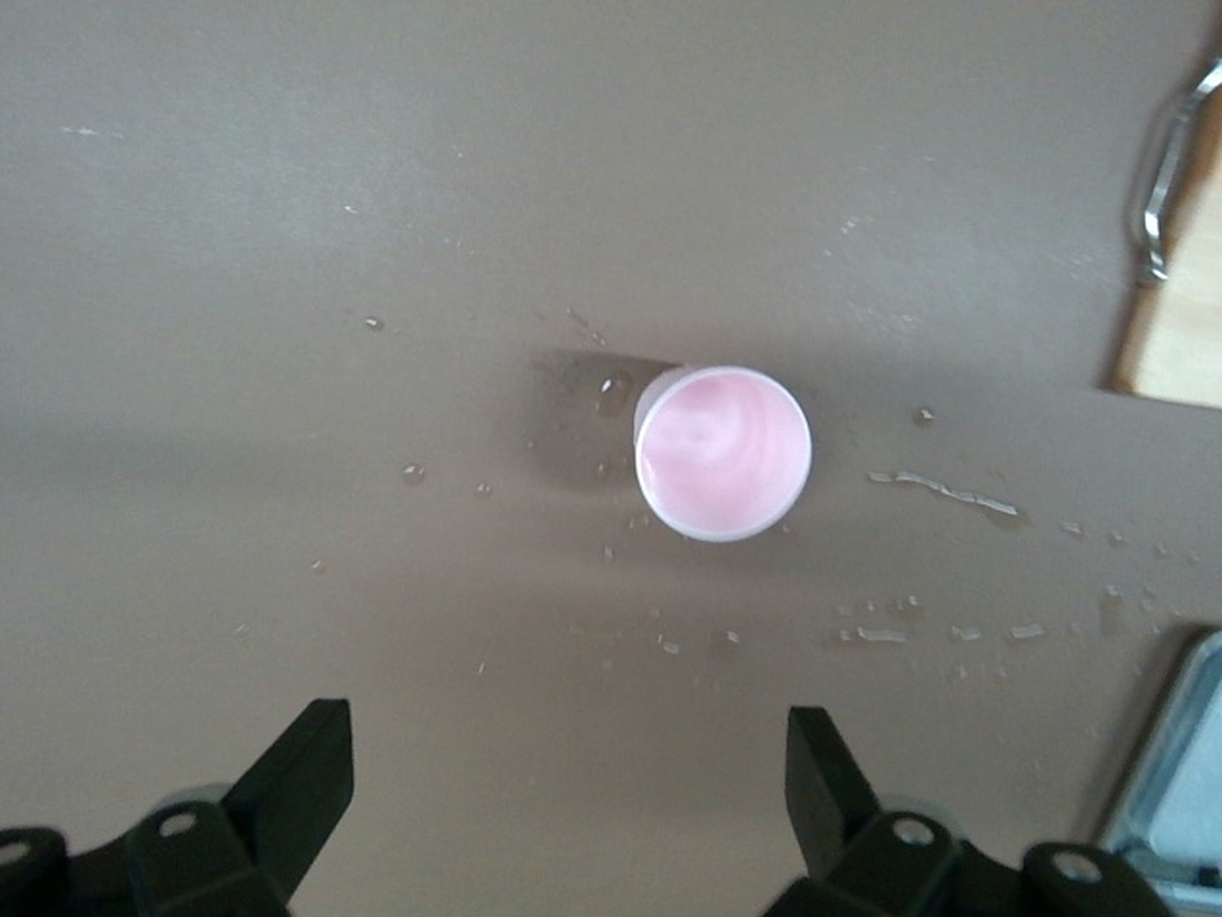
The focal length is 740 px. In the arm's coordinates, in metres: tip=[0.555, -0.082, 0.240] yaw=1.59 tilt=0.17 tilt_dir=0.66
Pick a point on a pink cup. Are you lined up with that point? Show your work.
Pink cup: pixel (722, 434)
Spot straight below the gripper: (550, 480)
Error right in the picture ~ 0.091 m
Error up in the picture ~ 0.026 m
Picture right, in the arm's axes = (cos(yaw), sin(yaw)) = (cos(1.59), sin(1.59)) = (-0.019, 1.000)
Picture up, in the arm's axes = (-sin(yaw), cos(yaw)) = (-1.000, -0.019)
Move = error right * picture right + error up * picture up = 0.091 * (-0.019, 1.000) + 0.026 * (-1.000, -0.019) = (-0.028, 0.091) m
New position = tip + move = (0.555, -0.082) + (-0.028, 0.091) = (0.527, 0.009) m
Length of the move = sqrt((-0.028)**2 + 0.091**2) = 0.095 m
Lined up (within 0.02 m)? 0.095 >= 0.02, so no
